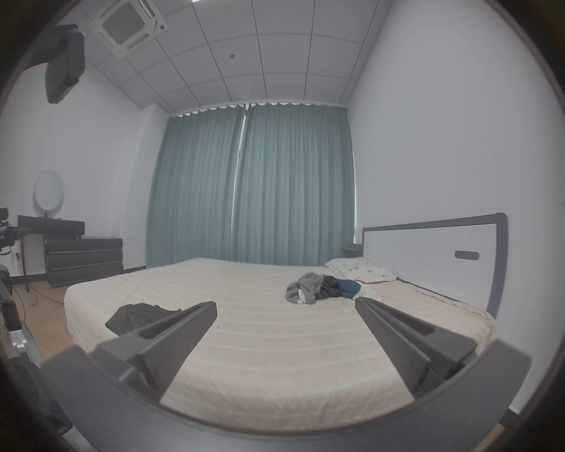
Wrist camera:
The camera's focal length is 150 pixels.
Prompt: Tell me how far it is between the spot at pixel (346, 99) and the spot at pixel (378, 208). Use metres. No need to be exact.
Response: About 1.90 metres.

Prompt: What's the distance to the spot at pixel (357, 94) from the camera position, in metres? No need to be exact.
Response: About 1.60 metres.

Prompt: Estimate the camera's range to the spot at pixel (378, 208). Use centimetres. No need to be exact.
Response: About 142 centimetres.

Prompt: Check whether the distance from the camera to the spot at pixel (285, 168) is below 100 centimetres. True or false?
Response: False.

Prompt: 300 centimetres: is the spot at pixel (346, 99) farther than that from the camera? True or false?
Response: False.

